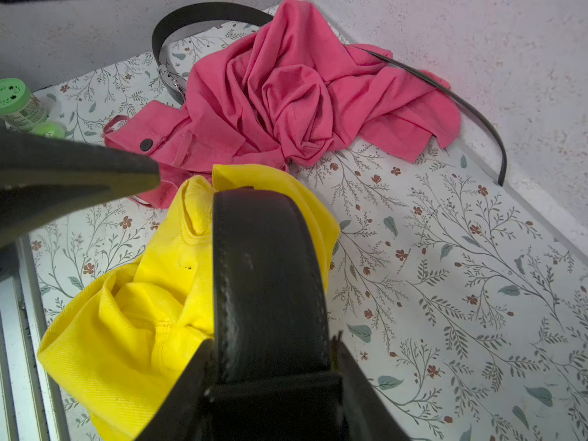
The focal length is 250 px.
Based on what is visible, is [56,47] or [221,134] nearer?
[221,134]

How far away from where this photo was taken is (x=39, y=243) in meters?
0.341

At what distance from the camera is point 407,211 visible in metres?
0.425

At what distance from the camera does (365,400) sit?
68 millimetres

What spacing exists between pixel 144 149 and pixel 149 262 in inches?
8.68

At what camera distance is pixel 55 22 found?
1.444ft

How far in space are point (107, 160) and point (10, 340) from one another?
424 millimetres

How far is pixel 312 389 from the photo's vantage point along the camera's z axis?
7.0 centimetres

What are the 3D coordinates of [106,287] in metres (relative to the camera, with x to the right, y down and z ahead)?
(-0.160, 0.054, 0.198)

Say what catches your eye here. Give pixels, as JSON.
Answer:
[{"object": "belt", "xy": [268, 274]}, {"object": "trousers", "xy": [122, 336]}]

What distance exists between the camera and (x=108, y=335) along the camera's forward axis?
184 millimetres

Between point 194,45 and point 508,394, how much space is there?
0.783m

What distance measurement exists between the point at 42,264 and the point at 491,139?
767mm

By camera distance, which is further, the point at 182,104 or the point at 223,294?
the point at 182,104

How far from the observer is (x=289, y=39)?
0.411m

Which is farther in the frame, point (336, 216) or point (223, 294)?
point (336, 216)

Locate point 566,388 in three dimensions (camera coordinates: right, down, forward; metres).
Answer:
(0.344, 0.199, 0.349)

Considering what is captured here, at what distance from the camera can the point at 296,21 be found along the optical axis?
1.315ft
